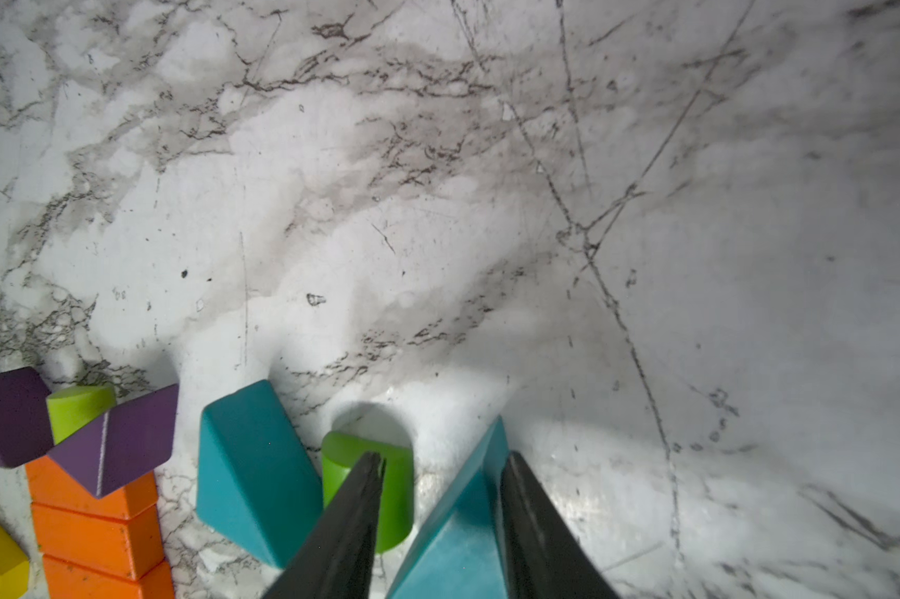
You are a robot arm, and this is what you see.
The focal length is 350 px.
* **fingertip-to-orange block @ 112,545 lateral offset (inches):** 6.6 left
* **fingertips to the teal triangle @ 257,478 along approach axis (inches):** 0.8
* **hand lateral shift for the green stub @ 77,405 (inches):** 7.4 left
* **fingertip line-up move for the teal triangle @ 257,478 (inches):** 2.6 left; 1.1 down
* **gripper line to the orange block @ 112,545, vertical (wrist cam) (inches):** 4.0 down
